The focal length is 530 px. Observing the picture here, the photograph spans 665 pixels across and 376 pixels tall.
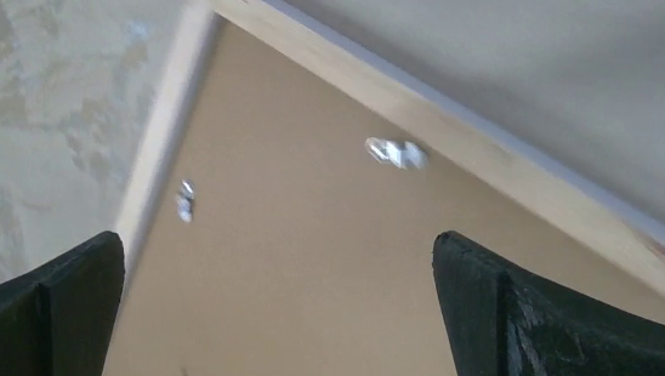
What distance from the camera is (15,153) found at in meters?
0.350

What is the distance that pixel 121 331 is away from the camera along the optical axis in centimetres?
34.1

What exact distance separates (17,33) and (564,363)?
1.173 ft

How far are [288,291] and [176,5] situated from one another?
0.156 meters

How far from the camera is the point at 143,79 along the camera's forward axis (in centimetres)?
28.1

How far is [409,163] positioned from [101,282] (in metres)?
0.139

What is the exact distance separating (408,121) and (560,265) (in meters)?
0.081

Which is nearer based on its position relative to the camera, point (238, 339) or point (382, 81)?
point (382, 81)

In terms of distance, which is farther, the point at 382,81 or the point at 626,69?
the point at 382,81

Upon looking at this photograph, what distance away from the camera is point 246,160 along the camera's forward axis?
10.36 inches

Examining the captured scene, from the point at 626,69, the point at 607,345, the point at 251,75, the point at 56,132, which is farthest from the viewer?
the point at 56,132

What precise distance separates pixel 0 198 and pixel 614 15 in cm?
39.4

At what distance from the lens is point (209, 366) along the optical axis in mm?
311

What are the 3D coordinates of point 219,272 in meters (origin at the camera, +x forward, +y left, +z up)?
(0.289, 0.064, -0.047)

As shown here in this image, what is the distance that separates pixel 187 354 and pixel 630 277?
24.0cm

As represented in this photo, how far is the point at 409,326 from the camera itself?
0.244 meters

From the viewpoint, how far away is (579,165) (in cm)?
19.9

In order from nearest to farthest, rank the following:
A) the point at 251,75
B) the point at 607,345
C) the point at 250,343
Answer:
1. the point at 607,345
2. the point at 251,75
3. the point at 250,343

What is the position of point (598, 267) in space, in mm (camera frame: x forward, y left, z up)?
(205, -98, -30)

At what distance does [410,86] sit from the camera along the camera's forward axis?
21.9cm

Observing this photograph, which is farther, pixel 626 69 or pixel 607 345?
pixel 626 69

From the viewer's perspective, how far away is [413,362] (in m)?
0.248

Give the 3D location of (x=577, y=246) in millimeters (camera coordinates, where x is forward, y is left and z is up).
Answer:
(206, -91, -22)
